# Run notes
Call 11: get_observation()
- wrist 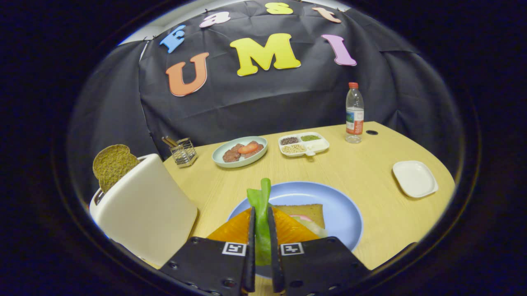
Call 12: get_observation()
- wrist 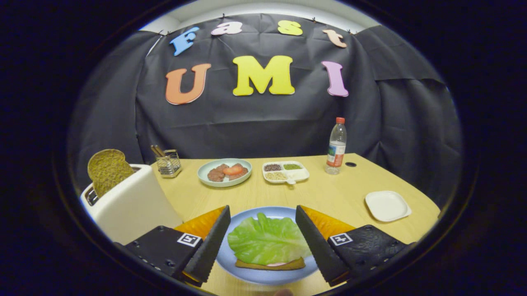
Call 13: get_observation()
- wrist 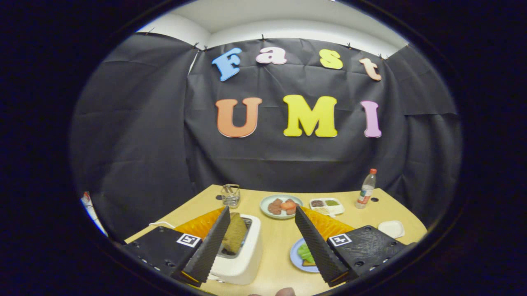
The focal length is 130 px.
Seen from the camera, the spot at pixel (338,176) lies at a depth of 816 mm.
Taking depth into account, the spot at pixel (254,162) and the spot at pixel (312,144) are 402 mm apart.
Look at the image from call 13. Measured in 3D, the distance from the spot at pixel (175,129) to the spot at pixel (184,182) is 456 mm.
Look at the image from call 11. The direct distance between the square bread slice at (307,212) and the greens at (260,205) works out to 75 mm.
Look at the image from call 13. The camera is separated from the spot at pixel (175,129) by 757 mm.
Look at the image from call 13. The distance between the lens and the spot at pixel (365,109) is 718 mm.
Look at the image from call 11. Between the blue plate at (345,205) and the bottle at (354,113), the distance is 336 mm.
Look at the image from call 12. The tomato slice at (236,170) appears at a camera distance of 464 mm.
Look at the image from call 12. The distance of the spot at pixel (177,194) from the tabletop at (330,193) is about 466 mm.
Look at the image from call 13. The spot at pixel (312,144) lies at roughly 820 mm from the camera.
